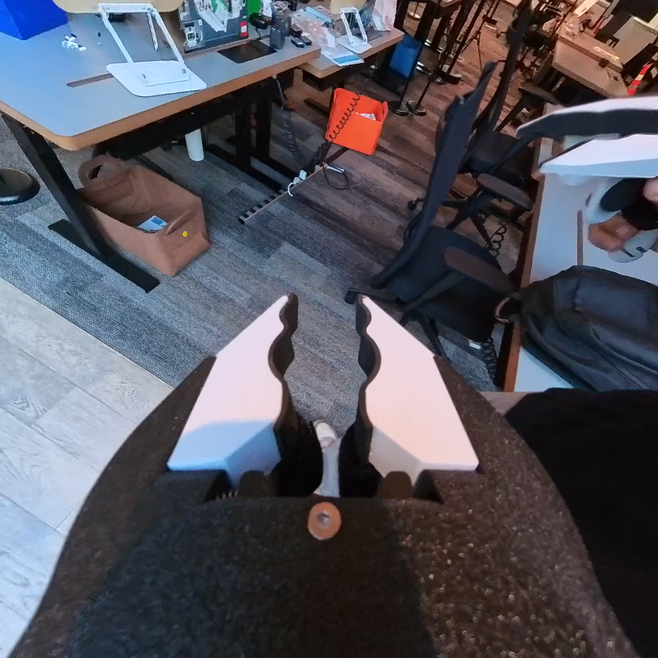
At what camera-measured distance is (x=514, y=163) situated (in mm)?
1561

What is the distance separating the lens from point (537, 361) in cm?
66.6

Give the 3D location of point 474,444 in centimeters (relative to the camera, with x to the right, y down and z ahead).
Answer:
(3.5, 2.8, 6.7)

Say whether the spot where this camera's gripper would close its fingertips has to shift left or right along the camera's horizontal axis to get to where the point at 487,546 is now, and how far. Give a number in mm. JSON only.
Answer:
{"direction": "right", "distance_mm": 27}

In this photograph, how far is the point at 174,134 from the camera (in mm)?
905

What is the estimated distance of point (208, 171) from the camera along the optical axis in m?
1.763

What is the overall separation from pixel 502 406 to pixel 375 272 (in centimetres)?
144.6

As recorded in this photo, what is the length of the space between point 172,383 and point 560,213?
167.3cm

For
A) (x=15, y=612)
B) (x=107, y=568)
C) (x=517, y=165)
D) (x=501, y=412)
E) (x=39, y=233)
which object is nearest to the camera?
(x=107, y=568)

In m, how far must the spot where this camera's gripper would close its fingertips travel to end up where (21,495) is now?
1.286

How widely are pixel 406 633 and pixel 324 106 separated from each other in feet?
10.474

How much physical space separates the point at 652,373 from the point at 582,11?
5282 mm

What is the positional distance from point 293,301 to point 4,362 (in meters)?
1.456

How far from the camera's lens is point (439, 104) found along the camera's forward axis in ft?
10.900

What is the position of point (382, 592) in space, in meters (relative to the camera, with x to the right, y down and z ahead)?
(0.008, 0.040, 0.042)

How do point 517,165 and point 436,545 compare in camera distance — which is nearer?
point 436,545

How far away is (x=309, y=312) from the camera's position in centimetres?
145.0

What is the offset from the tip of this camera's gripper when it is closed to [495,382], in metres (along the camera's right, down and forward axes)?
(0.467, 0.165, 0.622)

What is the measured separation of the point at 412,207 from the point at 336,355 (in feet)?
4.634

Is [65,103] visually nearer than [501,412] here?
No

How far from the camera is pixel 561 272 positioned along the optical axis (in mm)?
648

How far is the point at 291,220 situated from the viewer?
1.744m

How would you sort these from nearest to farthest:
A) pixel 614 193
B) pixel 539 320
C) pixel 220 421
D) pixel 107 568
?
pixel 107 568 < pixel 220 421 < pixel 614 193 < pixel 539 320

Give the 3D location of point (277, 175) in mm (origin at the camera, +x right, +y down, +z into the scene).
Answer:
(-359, -1069, 1920)

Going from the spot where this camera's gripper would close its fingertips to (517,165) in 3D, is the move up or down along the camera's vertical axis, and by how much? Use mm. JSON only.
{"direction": "up", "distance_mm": 902}

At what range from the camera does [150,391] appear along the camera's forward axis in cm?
108.0

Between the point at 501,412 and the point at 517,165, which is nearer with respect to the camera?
the point at 501,412
